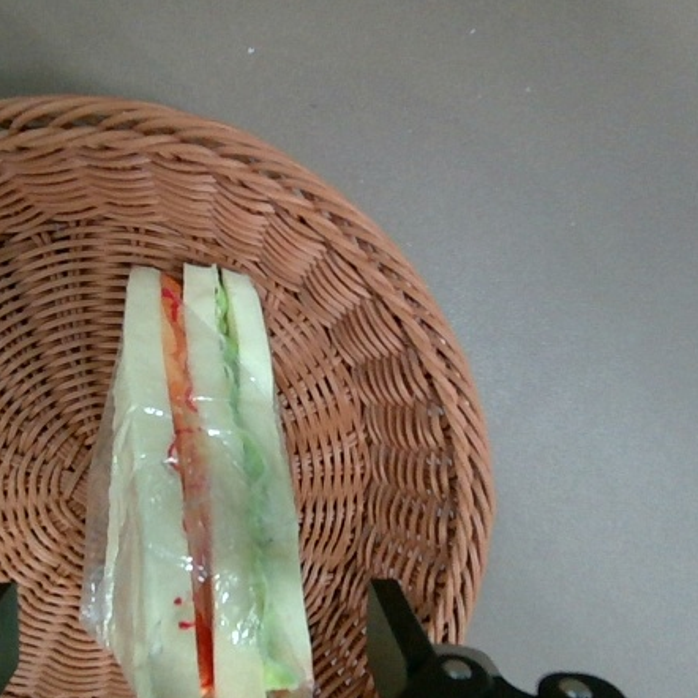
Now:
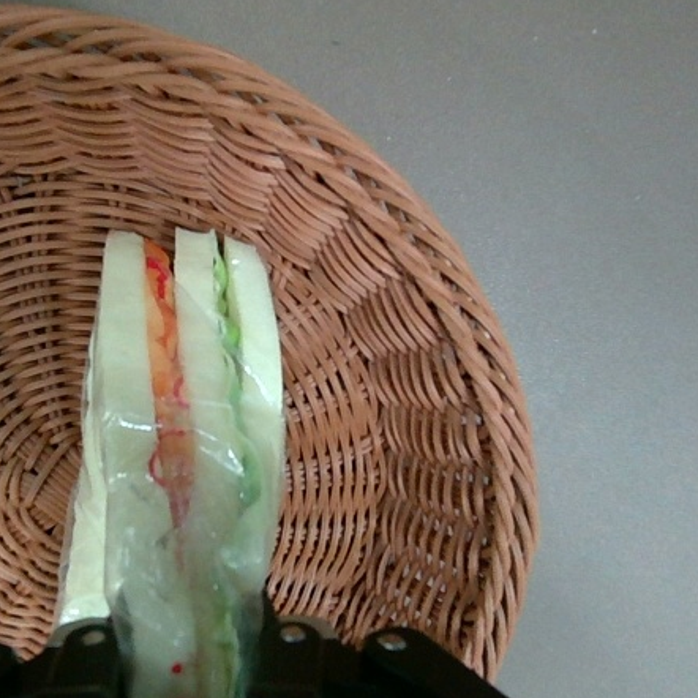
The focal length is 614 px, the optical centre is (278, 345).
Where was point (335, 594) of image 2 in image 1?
[330, 571]
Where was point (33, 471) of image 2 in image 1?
[71, 468]
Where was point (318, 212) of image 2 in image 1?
[302, 246]
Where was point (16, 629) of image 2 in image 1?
[57, 606]
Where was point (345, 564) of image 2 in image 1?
[337, 544]
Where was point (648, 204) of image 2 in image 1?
[582, 229]
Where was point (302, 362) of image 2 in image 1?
[295, 370]
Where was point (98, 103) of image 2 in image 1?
[124, 165]
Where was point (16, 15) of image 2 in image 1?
[63, 102]
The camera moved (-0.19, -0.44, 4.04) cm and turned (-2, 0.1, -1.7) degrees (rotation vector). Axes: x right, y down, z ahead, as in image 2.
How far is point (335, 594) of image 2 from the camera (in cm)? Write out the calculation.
Match in image 1: (330, 571)
Lens distortion: small
Corrected for the turn = (330, 571) rotated by (2, -0.1, 1.7) degrees = (322, 548)
Shift in y = 548 - 594 = -46 px
Pixels from centre = 548 - 345 = 203 px
Depth = (focal length · move down - pixels from centre · move ahead) / shift = (614 · (-0.44) - 203 · 4.04) / (-46) = (-270.16 - 820.12) / (-46) = -1090.28 / (-46) = 23.7 cm
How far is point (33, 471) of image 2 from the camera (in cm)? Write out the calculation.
Match in image 1: (71, 468)
Lens distortion: small
Corrected for the turn = (71, 468) rotated by (2, -0.1, 1.7) degrees = (68, 440)
Shift in x = 68 - 33 = 35 px
Pixels from centre = 68 - 278 = -210 px
Depth = (focal length · move right - pixels from centre · move ahead) / shift = (614 · (-0.19) - (-210) · 4.04) / 35 = (-116.66 - (-848.4)) / 35 = 731.74 / 35 = 20.9 cm
